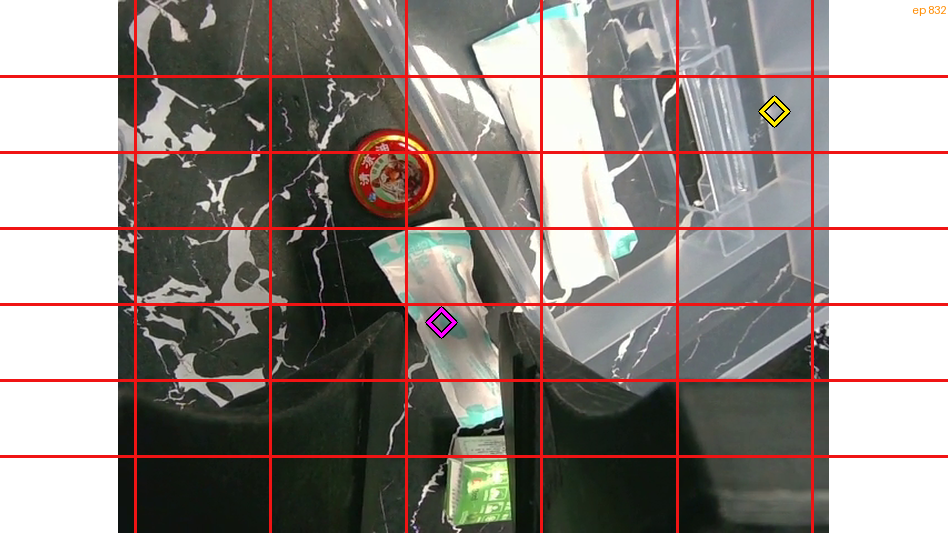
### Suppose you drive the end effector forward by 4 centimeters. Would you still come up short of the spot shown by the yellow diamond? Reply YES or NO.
YES

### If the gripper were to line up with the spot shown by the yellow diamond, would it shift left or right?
right

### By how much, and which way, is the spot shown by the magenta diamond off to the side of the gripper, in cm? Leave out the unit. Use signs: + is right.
-0.3

